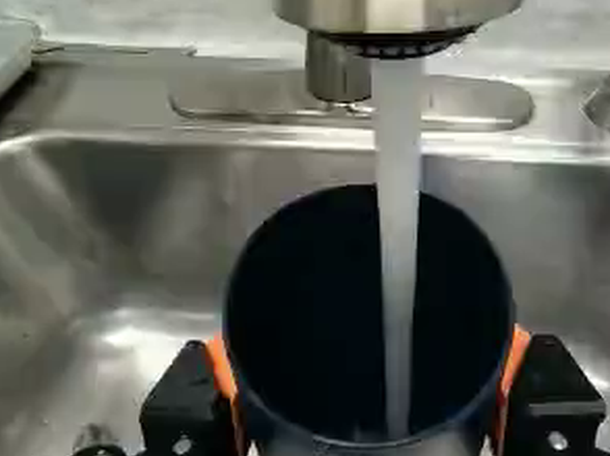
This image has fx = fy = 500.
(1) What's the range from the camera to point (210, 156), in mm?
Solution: 357 millimetres
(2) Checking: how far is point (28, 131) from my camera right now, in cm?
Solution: 37.8 centimetres
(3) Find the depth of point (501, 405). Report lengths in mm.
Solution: 134 millimetres
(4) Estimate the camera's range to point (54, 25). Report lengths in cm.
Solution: 45.2 centimetres
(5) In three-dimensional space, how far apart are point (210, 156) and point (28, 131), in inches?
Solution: 5.3 inches
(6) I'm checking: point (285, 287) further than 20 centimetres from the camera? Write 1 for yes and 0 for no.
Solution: 0
